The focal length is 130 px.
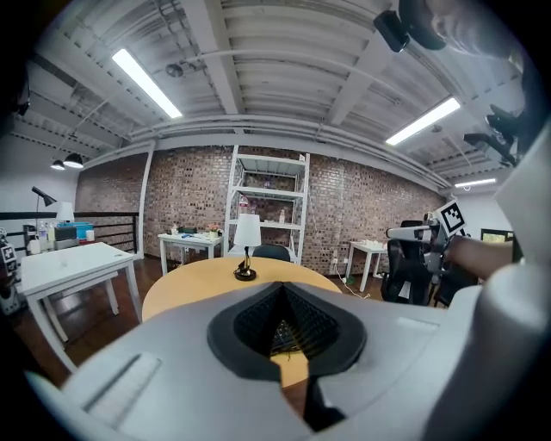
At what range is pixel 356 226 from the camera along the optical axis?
232.8cm

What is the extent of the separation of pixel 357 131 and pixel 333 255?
8.257 feet

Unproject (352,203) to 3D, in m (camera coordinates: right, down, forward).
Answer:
(1.444, -0.271, 2.319)

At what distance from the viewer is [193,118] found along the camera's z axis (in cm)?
156.4

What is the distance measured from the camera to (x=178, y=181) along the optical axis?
2102mm

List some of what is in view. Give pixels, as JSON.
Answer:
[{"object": "keyboard", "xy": [284, 332]}]

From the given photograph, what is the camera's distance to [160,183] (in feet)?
6.78

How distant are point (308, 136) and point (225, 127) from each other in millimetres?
1446

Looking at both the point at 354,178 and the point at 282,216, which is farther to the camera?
the point at 354,178

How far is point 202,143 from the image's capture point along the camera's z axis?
2108 millimetres

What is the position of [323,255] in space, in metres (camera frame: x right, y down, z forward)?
(0.844, 0.707, 2.308)

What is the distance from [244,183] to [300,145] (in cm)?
124.1

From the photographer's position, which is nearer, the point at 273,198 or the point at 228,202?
the point at 228,202

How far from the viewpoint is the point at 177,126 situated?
1.72 meters

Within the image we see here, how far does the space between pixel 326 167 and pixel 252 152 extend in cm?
139.8

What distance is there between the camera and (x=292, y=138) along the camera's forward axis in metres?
2.22

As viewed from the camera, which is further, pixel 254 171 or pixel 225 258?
pixel 254 171

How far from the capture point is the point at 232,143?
2.15m
